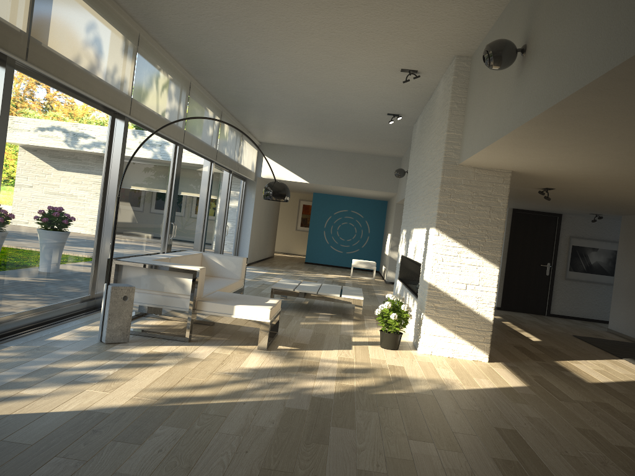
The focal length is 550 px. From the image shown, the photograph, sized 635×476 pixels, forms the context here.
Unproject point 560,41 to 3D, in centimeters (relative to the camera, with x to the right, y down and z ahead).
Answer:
(131, -102, 296)

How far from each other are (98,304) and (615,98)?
5127mm

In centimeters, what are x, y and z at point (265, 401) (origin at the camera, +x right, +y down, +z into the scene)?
(-33, 110, 354)

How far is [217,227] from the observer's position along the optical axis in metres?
11.0

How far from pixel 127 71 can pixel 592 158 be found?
448cm

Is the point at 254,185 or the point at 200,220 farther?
the point at 254,185

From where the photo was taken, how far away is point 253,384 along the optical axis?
3862mm

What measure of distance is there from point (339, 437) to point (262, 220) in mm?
12154

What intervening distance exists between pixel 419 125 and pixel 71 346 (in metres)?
5.88

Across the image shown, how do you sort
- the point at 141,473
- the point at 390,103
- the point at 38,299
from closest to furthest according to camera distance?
the point at 141,473
the point at 38,299
the point at 390,103

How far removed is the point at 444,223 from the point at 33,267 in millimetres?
3835

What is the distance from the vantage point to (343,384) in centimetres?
413

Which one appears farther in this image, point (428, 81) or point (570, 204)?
point (570, 204)

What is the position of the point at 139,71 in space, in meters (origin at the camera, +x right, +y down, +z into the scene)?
(-1.94, -1.74, 5.99)

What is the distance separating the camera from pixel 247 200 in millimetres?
13486

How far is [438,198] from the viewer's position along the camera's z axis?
5.59 m

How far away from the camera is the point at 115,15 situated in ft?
17.3

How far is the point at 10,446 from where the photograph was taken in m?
2.49

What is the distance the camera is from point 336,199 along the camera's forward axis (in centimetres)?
1679

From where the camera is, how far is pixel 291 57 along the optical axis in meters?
6.30

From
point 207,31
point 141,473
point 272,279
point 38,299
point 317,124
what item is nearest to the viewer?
point 141,473

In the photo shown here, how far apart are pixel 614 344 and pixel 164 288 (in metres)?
6.33

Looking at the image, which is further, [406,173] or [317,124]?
[406,173]
